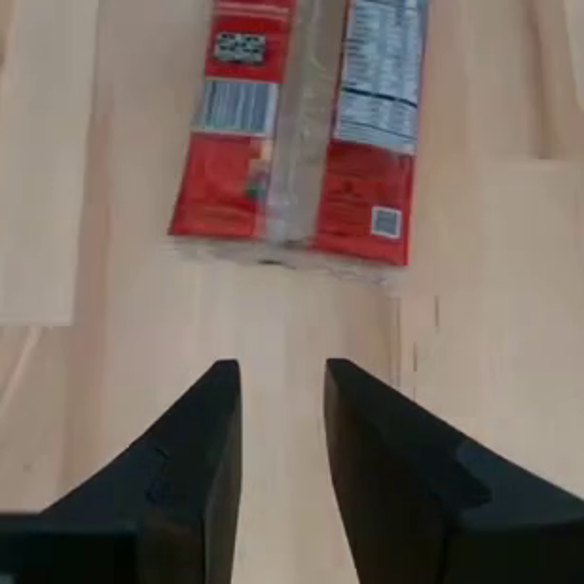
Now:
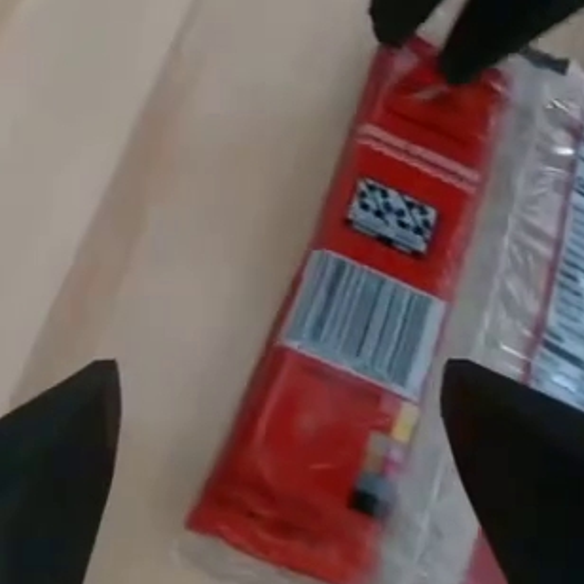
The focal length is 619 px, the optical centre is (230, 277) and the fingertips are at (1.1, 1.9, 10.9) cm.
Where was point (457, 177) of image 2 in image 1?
[274, 14]
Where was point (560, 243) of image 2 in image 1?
[348, 37]
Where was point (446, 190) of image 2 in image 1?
[269, 23]
